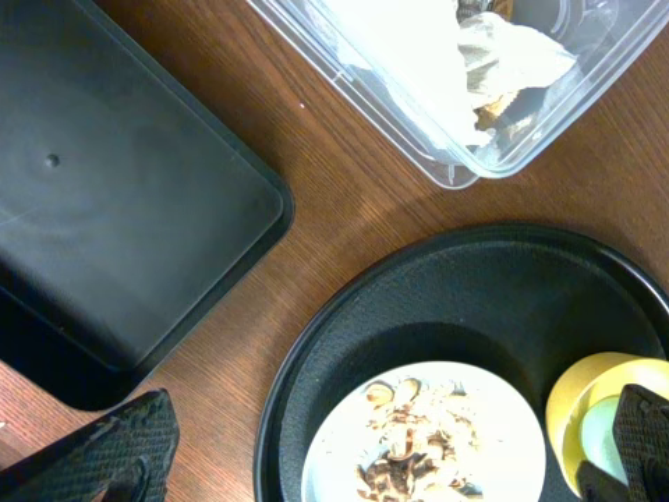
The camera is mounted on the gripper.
Say whether the arm needs to shift left or right to align with the round black tray @ (x=512, y=297). Use a full sentence.
To line up with the round black tray @ (x=512, y=297), the gripper must shift right.
Could you tell me how far to the left or right the shallow black rectangular tray @ (x=121, y=207) is from the fingers? Roughly is fine. Use a full sentence.
Compared with the fingertips, the shallow black rectangular tray @ (x=121, y=207) sits off to the side by 181 millimetres to the left.
How far should I advance the hand so its fingertips are level with the round black tray @ (x=512, y=297)? Roughly is fine. Use a full sentence.
Ignoring sideways offset, the round black tray @ (x=512, y=297) is ahead of the fingertips along the gripper's axis by 227 millimetres.
Can you tell how far the shallow black rectangular tray @ (x=121, y=207) is from the camera? Roughly is fine. Use a full sentence.
In this image, the depth of the shallow black rectangular tray @ (x=121, y=207) is roughly 291 millimetres.
